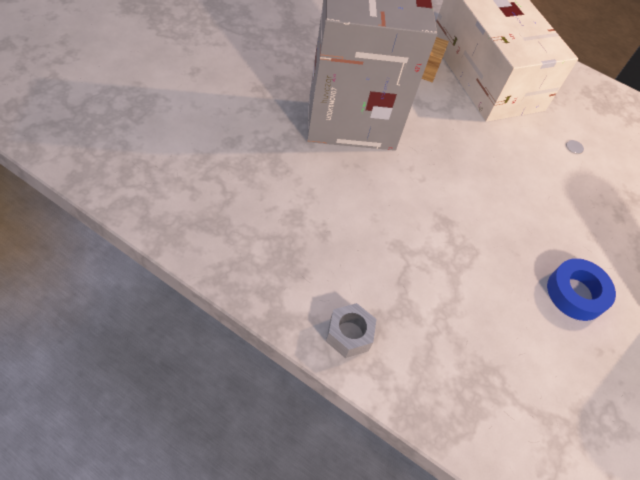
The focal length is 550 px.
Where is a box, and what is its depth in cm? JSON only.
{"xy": [368, 70], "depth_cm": 52.3}
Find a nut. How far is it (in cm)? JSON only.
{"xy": [356, 318], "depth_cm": 48.7}
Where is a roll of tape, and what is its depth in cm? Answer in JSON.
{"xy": [590, 280], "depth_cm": 54.2}
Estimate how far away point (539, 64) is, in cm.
60.3
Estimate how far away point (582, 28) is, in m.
2.078
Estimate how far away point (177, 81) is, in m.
0.633
